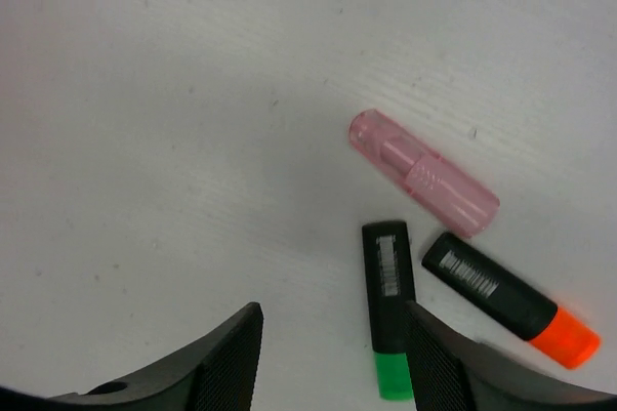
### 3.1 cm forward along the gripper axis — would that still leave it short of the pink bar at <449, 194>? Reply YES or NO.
YES.

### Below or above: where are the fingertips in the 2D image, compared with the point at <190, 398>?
Above.

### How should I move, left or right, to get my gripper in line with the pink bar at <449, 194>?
Right.

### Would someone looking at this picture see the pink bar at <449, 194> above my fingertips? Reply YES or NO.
YES.

